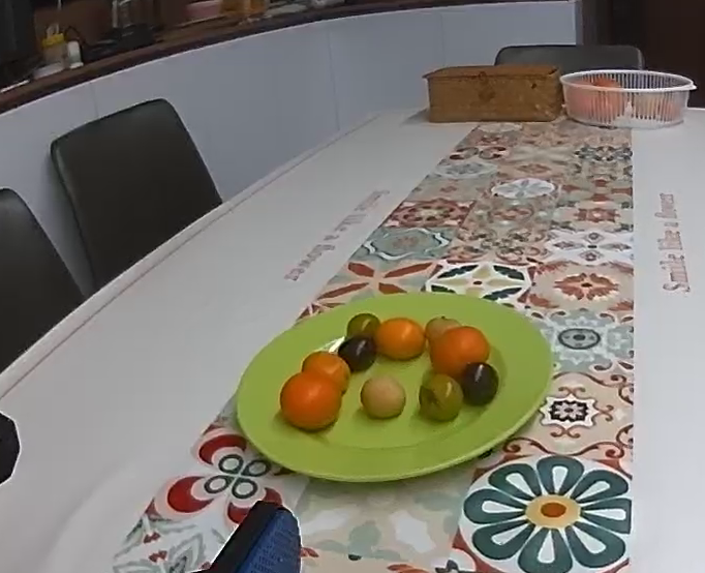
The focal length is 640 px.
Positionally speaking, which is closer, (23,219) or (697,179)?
(697,179)

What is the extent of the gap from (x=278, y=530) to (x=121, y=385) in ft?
1.511

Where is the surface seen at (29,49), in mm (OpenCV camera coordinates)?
(-891, -622, 1461)

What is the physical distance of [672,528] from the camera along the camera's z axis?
0.286 m

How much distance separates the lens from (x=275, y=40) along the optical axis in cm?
193.0

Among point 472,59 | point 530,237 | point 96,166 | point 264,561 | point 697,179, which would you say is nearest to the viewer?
point 264,561

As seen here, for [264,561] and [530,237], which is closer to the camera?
[264,561]

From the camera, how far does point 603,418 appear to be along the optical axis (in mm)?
377

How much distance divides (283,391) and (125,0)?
1739mm

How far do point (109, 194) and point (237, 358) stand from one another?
0.861 meters

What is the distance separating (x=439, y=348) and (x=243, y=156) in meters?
1.490

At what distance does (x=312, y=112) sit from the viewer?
2156mm

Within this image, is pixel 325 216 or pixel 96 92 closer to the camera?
pixel 325 216

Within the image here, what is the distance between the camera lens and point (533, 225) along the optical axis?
685 mm

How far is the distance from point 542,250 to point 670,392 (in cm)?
26.2

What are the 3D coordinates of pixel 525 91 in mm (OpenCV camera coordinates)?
(317, -378, 1151)

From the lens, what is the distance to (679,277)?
0.526m

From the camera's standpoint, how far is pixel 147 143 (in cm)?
134.6

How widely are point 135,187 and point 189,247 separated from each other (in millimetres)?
576

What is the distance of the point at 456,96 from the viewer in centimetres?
121.4

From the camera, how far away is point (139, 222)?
1.289 m

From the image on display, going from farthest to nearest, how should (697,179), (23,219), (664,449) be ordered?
(23,219) → (697,179) → (664,449)

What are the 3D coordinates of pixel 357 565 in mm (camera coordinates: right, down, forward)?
(-3, 145, 314)
